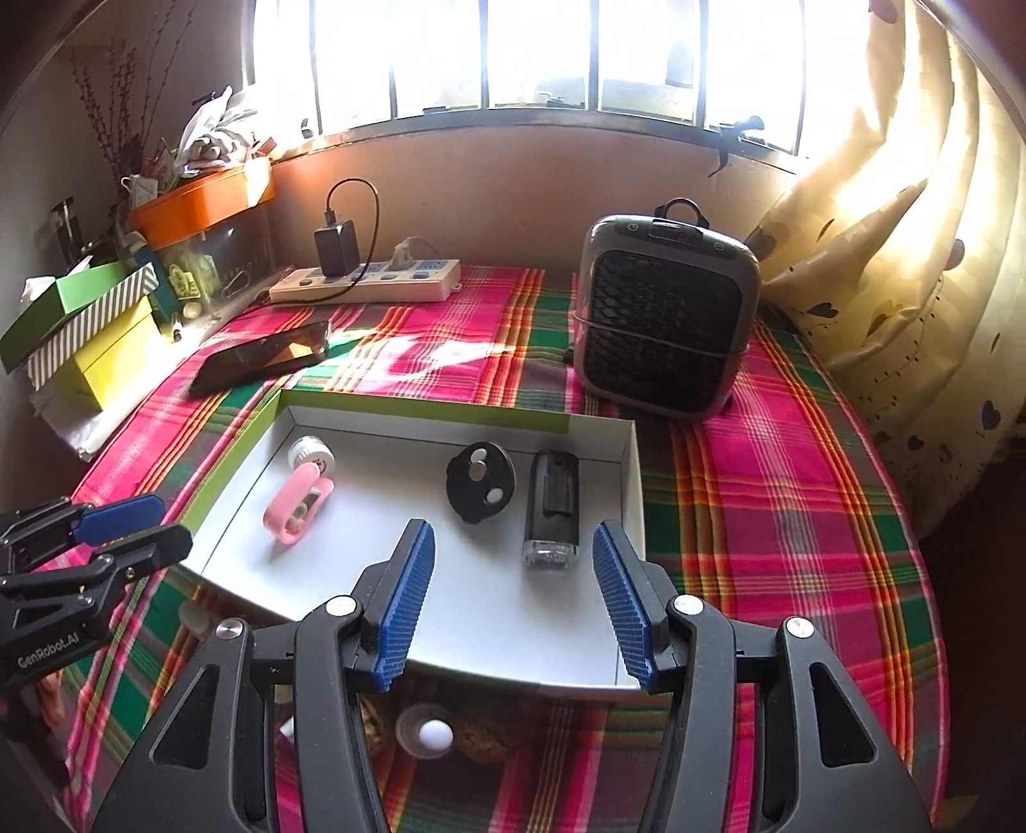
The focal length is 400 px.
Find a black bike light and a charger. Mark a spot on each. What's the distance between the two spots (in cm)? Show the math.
Black bike light: at (553, 509), depth ≈ 18.9 cm
Charger: at (338, 250), depth ≈ 40.7 cm
Offset in the image plane ≈ 34.1 cm
Depth offset = 40.7 − 18.9 = 21.8 cm
Straight-line distance = √(offset in the image plane² + depth offset²) = √(34.1² + 21.8²) = 40.5 cm
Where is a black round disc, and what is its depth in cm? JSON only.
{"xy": [481, 480], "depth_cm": 20.7}
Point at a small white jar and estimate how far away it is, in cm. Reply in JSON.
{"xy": [310, 454], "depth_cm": 21.2}
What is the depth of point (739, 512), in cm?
21.0
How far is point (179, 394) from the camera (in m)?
0.310
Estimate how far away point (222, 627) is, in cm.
6.1
